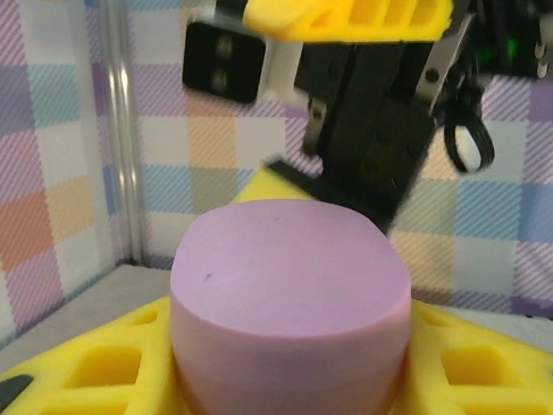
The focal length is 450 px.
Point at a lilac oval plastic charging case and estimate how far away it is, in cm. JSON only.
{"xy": [291, 322], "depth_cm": 5.9}
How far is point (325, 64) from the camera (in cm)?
19.4
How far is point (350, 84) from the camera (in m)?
0.192
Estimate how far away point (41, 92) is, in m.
0.633
